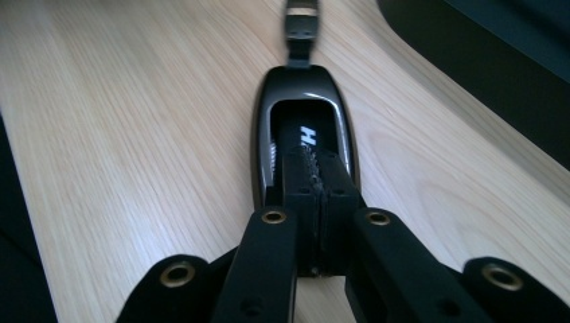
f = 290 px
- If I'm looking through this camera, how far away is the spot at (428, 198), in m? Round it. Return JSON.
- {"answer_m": 0.12}
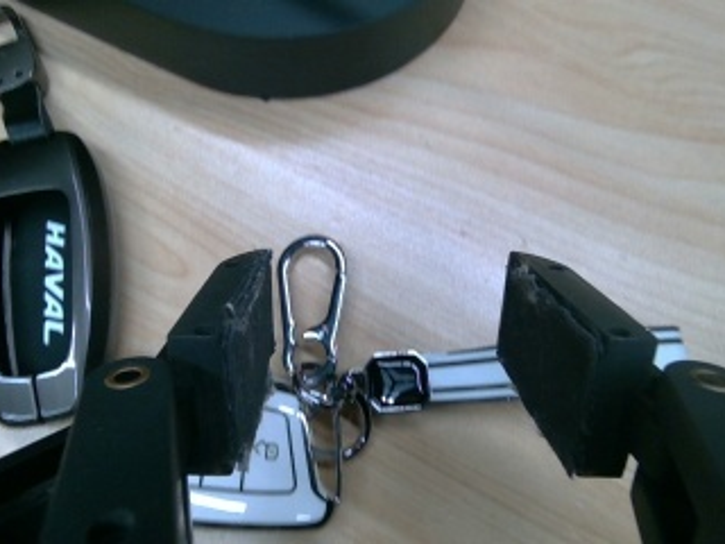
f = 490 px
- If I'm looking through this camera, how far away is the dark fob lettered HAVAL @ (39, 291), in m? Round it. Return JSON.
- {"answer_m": 0.14}
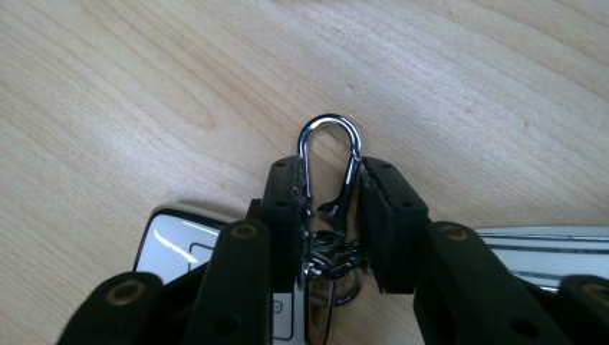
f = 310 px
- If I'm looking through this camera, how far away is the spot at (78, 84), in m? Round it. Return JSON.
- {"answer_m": 0.11}
